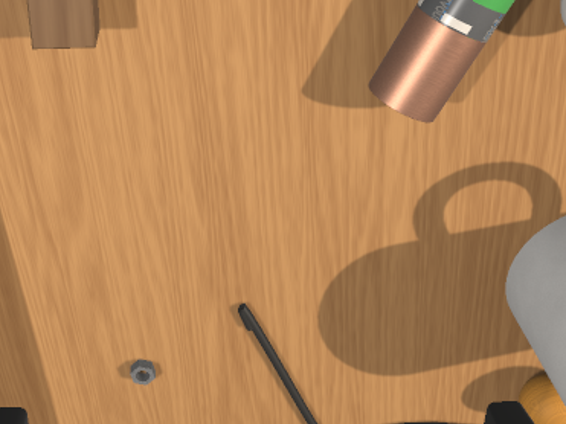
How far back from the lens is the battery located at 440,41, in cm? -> It's roughly 34.6 cm from the lens.
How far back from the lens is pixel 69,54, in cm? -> It's roughly 36.0 cm from the lens.
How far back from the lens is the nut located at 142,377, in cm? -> It's roughly 46.4 cm from the lens.
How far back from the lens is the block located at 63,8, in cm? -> It's roughly 32.2 cm from the lens.
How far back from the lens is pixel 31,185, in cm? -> It's roughly 39.3 cm from the lens.
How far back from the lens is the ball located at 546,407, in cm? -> It's roughly 47.1 cm from the lens.
